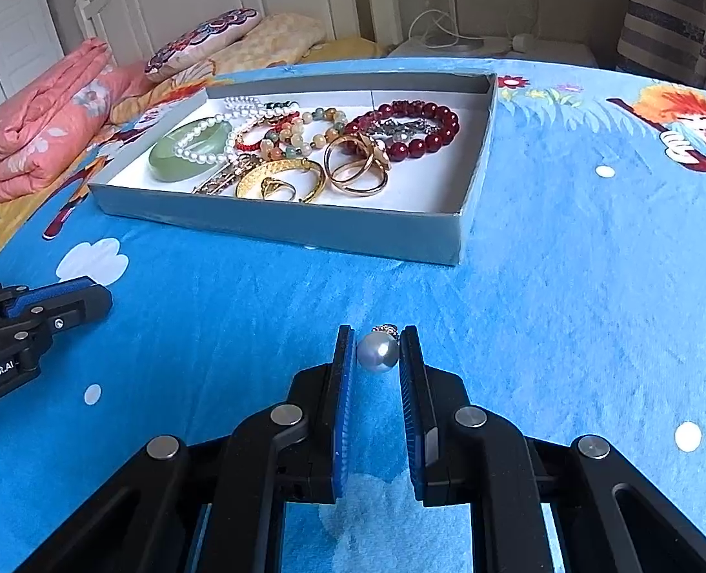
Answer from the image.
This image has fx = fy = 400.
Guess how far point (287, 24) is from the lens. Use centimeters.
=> 94.2
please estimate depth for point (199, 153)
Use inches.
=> 10.9
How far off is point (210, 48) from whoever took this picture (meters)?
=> 0.853
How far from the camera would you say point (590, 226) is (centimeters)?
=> 18.2
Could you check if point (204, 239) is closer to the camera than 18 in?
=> yes
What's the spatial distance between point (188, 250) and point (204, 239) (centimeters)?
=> 1.3
